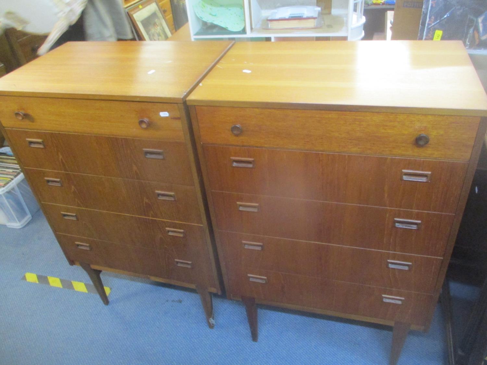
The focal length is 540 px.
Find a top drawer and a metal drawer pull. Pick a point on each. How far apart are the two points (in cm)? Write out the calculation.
Top drawer: at (340, 132), depth: about 135.7 cm
Metal drawer pull: at (416, 176), depth: about 137.1 cm
Gap across the image: about 22.4 cm
Depth gap = 137.1 - 135.7 = 1.4 cm
Straight-line distance = sqrt(gap across the image^2 + depth gap^2) = sqrt(22.4^2 + 1.4^2) = 22.4 cm
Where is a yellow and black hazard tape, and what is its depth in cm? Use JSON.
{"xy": [63, 283], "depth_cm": 222.5}
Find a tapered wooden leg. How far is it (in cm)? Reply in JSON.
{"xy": [252, 316], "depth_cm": 186.6}
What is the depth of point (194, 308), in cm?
207.8
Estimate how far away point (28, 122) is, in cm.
160.8
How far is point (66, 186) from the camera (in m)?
1.735
